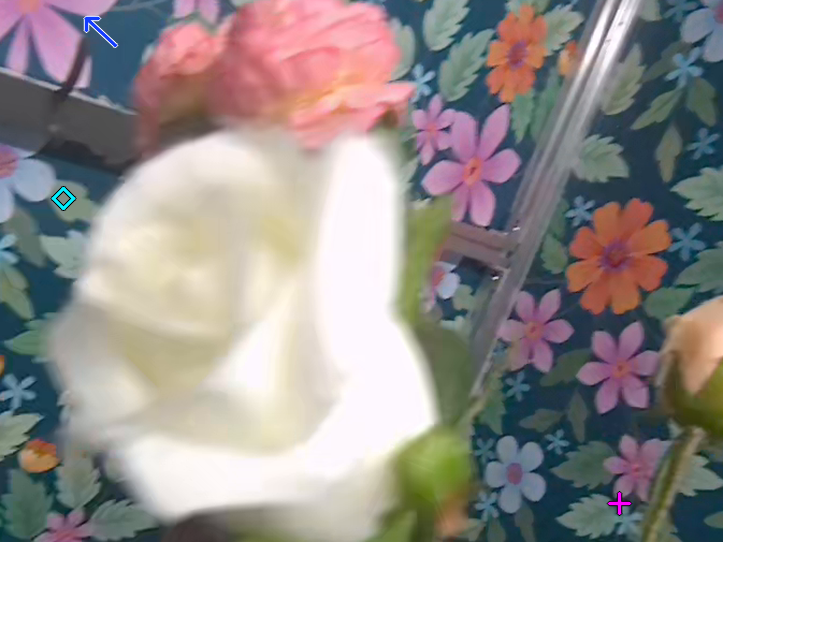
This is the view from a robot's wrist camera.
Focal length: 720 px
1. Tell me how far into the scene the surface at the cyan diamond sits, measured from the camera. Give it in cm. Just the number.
60.8
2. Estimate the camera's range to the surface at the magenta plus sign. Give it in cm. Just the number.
79.3
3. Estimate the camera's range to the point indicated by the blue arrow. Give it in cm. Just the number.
58.0
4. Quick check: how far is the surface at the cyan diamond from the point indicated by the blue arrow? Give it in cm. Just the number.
13.0
